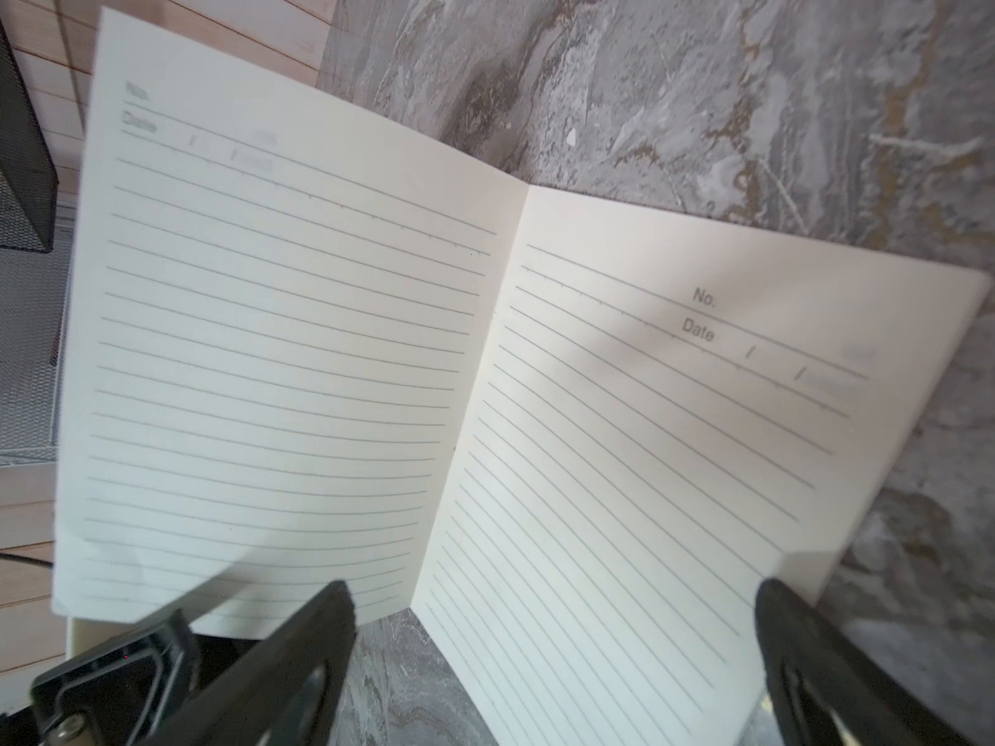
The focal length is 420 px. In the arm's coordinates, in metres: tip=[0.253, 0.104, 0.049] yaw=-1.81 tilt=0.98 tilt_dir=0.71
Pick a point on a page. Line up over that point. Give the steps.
Page: at (663, 452)
Where the gripper would land: (666, 561)
Offset right in the image ≈ -0.001 m
Offset up in the image ≈ 0.029 m
Image right, in the arm's axes = (cos(yaw), sin(yaw)) = (cos(-1.81), sin(-1.81)) = (-0.237, -0.972)
Image up, in the arm's axes = (-sin(yaw), cos(yaw)) = (0.972, -0.237)
Move = offset right × image right + offset up × image up = -0.001 × (-0.237, -0.972) + 0.029 × (0.972, -0.237) = (0.028, -0.006) m
Goal = tip + move = (0.253, 0.104) + (0.028, -0.006) = (0.281, 0.098) m
Distance to move = √(0.028² + (-0.006)²) = 0.029 m
Lined up before moving (within 0.02 m)? 0.029 ≥ 0.02, so no
